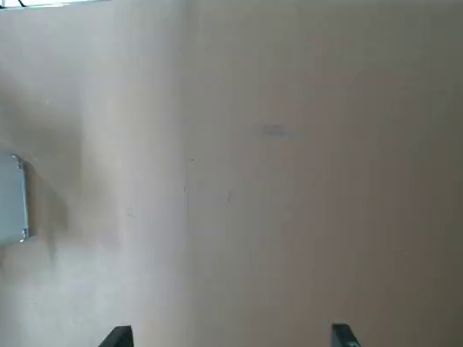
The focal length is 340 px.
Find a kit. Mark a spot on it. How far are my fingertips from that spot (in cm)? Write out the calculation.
Where the fingertips would meet: pixel (235, 327), depth ≈ 15.6 cm
Kit: pixel (2, 212), depth ≈ 57.7 cm
Ahead = object depth - fingertip depth = 57.7 - 15.6 = 42.1 cm
Right of the fingertips ≈ -42.7 cm
Down from the fingertips ≈ -5.1 cm
Distance = sqrt(ahead^2 + right^2 + down^2) = sqrt(42.1^2 + (-42.7)^2 + (-5.1)^2) = 60.2 cm
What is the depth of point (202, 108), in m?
0.620
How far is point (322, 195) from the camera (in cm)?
62.3
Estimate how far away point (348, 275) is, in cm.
63.1
